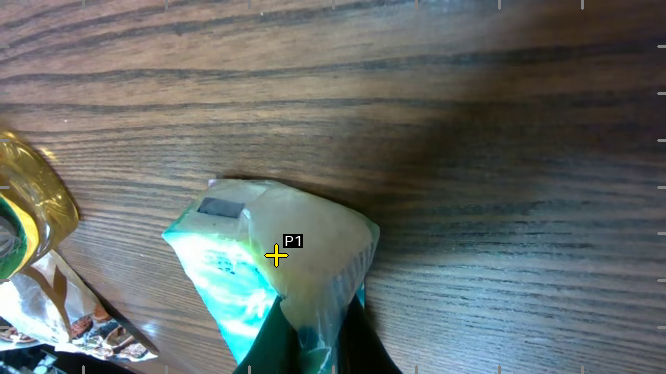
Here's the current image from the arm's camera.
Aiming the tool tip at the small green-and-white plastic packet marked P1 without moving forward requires 0.5 in to the left and 1.0 in up.
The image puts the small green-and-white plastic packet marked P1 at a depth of 3.0 in.
